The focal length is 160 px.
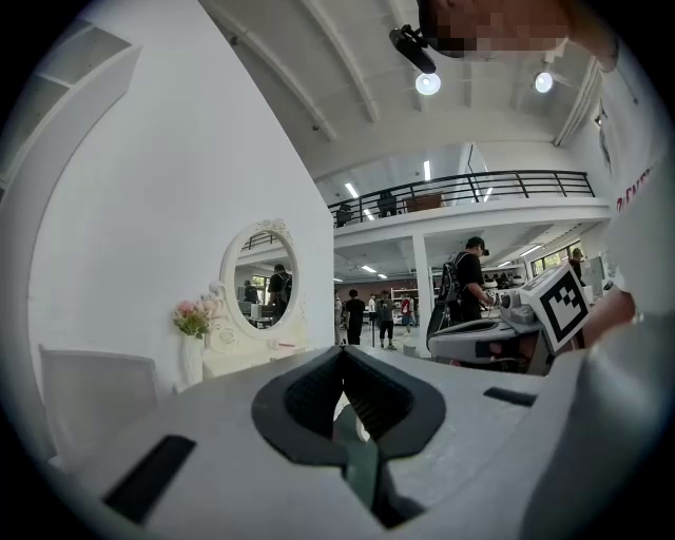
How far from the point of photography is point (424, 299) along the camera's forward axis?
2.86 m

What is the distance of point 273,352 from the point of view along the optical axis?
0.83 meters

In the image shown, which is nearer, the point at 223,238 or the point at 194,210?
the point at 194,210

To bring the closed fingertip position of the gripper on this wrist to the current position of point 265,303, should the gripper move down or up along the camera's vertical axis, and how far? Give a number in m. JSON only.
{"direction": "down", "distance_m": 0.151}

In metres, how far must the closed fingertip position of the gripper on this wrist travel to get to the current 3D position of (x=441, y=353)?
0.14

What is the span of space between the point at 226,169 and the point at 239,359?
97.1cm

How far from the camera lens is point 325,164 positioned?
14.462 ft

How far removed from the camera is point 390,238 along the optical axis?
3367 mm

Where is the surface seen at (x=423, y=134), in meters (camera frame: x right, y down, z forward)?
(2.292, -3.646, 3.242)

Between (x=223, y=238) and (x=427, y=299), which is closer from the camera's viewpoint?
(x=223, y=238)

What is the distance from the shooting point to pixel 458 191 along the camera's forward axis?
3.02 m

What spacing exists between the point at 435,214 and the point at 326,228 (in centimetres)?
259.9

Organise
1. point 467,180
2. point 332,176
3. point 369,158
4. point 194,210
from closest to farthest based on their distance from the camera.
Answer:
point 194,210 < point 467,180 < point 369,158 < point 332,176

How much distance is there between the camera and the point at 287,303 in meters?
1.05

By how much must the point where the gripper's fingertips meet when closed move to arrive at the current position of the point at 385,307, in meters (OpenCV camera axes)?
(1.264, 0.998, 4.061)

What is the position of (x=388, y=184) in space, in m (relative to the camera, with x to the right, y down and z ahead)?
(1.715, -2.922, 4.964)

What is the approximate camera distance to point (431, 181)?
334.3 cm

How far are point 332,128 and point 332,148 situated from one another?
1.893 feet

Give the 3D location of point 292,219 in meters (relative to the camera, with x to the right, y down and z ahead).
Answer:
(-0.340, -0.363, 1.125)

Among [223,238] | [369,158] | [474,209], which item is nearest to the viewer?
[223,238]

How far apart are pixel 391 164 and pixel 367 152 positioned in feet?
2.94

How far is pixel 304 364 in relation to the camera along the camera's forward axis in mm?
80

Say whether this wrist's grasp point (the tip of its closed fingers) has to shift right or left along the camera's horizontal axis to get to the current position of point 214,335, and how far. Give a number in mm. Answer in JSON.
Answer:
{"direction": "left", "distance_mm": 542}

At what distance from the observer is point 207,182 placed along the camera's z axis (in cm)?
57.1

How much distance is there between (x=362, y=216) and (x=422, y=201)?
1508 millimetres

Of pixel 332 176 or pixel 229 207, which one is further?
pixel 332 176

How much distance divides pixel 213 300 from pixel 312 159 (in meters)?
5.13
